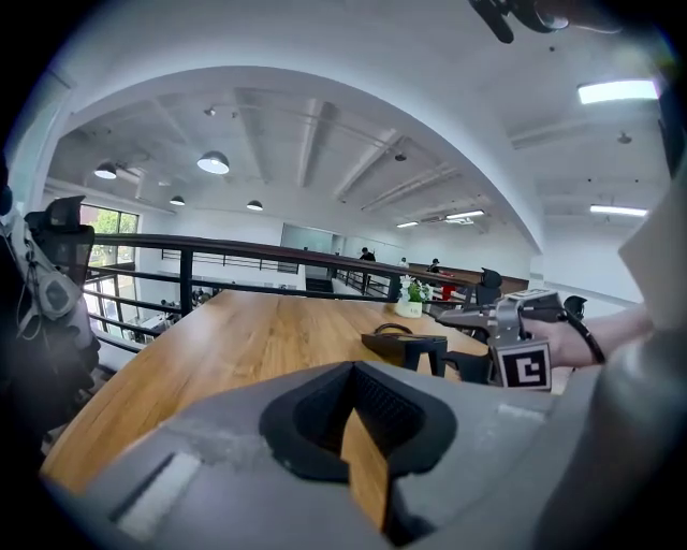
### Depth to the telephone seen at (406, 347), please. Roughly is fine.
roughly 26 centimetres

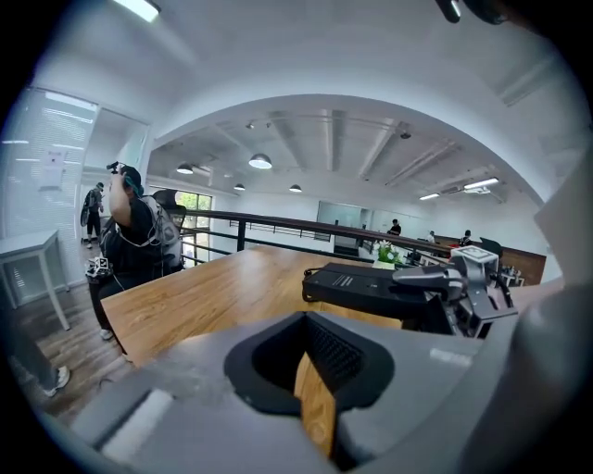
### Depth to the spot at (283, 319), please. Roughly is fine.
roughly 9 centimetres

